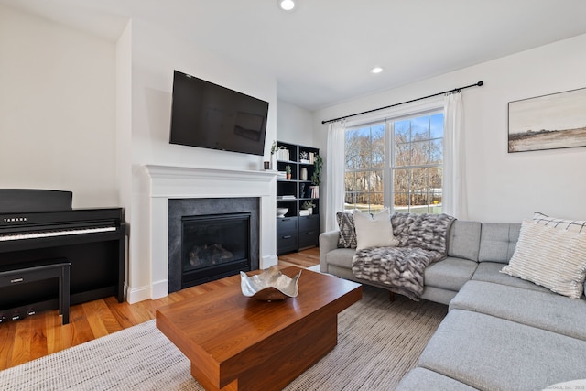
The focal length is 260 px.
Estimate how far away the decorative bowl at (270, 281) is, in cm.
167.1
